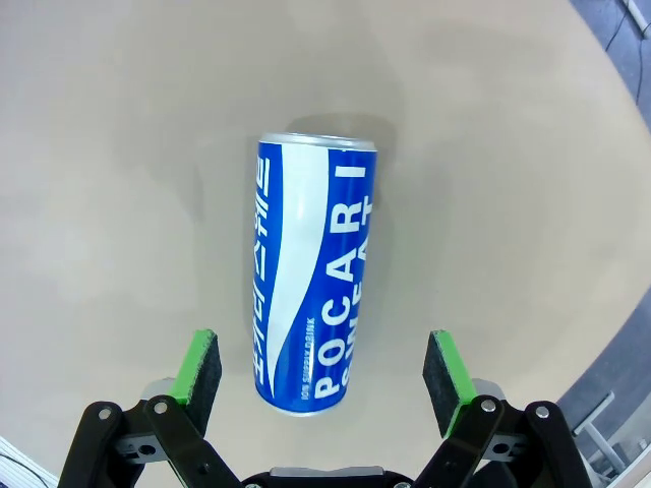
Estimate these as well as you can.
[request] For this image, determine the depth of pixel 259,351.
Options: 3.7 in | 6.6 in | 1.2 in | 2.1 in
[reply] 6.6 in
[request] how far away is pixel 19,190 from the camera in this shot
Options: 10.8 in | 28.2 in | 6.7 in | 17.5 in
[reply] 6.7 in
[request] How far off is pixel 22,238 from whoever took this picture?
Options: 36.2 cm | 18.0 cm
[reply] 18.0 cm
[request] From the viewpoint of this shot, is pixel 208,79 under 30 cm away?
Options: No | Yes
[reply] Yes
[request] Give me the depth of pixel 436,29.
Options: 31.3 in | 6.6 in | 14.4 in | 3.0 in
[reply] 6.6 in
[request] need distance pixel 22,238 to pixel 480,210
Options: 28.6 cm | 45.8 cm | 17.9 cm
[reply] 28.6 cm
